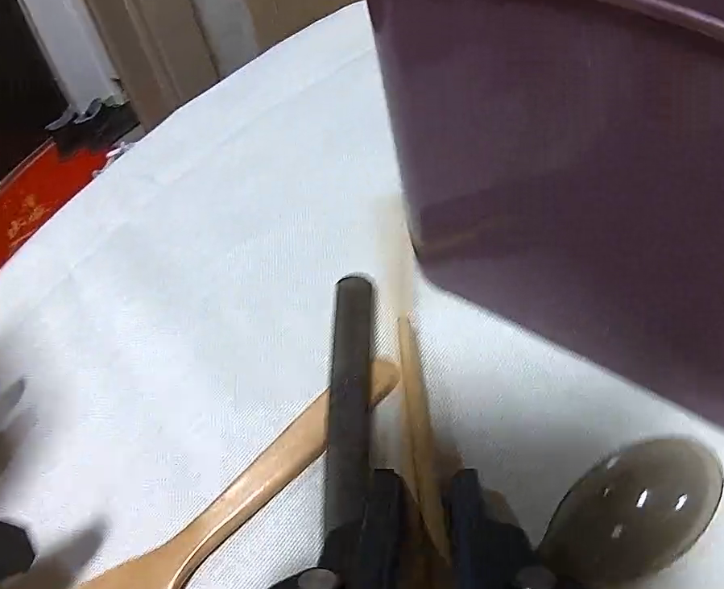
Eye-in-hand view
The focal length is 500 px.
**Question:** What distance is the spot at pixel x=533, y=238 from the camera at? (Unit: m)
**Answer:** 0.119 meters.

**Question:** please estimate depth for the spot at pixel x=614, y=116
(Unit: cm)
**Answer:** 8.0 centimeters.

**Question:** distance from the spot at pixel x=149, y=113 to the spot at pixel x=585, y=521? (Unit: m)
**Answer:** 0.683 meters.

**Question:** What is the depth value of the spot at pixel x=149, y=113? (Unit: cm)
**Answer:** 60.4 centimeters.

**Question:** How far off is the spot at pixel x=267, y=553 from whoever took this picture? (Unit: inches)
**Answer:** 4.6 inches.

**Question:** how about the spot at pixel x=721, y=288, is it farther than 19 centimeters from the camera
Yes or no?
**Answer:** No.

